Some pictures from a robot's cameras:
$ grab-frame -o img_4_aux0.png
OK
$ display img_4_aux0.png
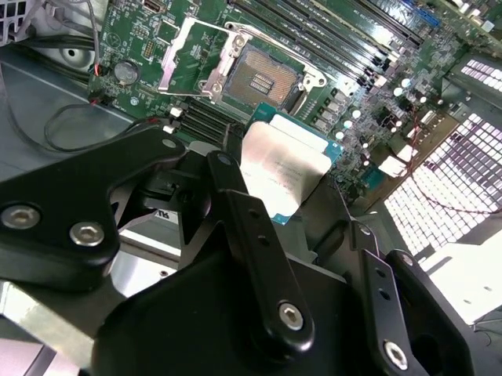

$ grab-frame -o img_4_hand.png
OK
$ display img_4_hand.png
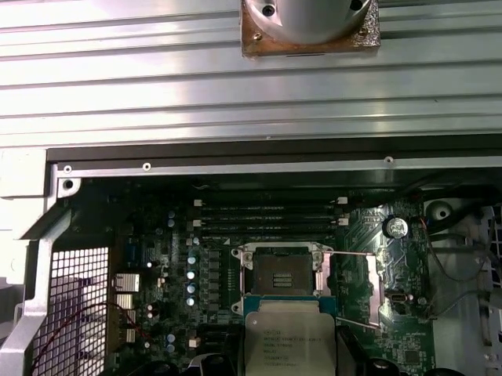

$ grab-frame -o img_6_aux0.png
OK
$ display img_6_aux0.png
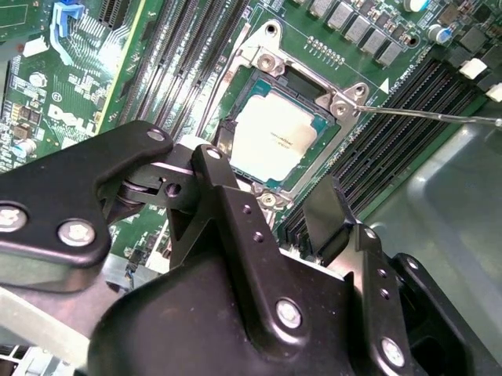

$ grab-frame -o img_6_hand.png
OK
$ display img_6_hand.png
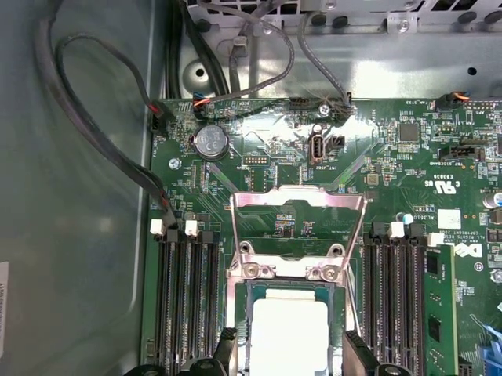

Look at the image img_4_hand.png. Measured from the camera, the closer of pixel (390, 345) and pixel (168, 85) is pixel (390, 345).
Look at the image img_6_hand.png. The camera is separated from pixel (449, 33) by 212 mm.
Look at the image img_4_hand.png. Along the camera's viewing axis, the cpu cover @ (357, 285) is 305 mm out.
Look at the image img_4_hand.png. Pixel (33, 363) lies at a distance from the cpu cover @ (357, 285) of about 268 mm.
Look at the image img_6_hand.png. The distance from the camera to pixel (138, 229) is 191 mm.
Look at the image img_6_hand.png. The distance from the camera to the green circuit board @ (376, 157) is 192 mm.
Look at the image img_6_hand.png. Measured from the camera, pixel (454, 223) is 184 mm away.
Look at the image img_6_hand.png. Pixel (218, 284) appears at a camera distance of 189 mm.
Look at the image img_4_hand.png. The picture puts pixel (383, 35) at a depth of 350 mm.
